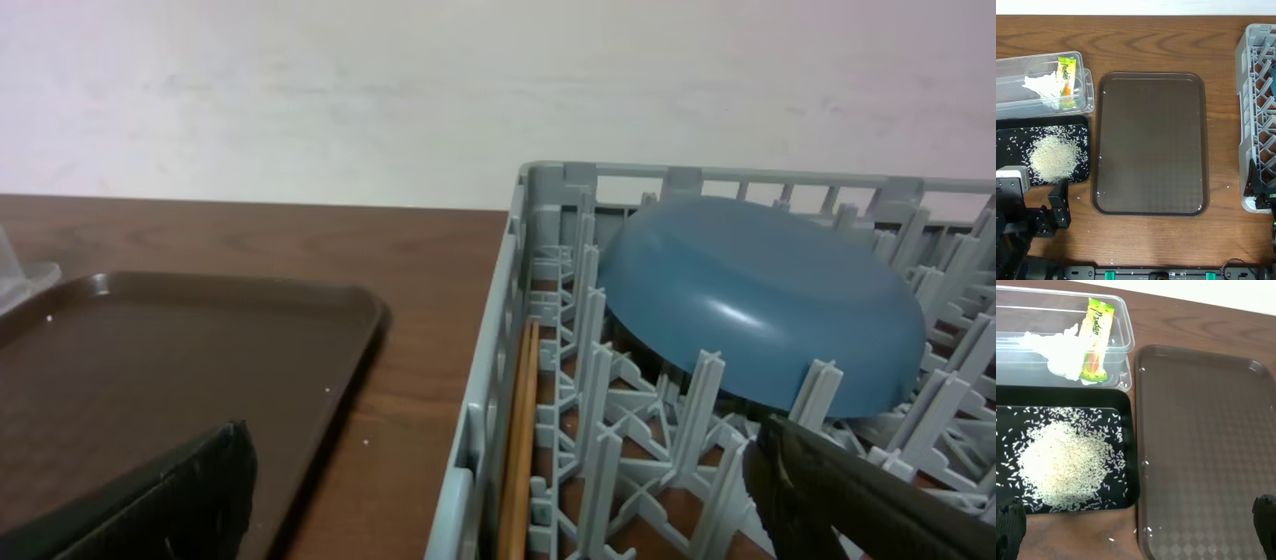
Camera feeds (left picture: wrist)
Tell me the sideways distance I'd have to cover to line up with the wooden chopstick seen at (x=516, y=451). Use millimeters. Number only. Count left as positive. -12
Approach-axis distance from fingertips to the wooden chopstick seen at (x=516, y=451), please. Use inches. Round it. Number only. 5
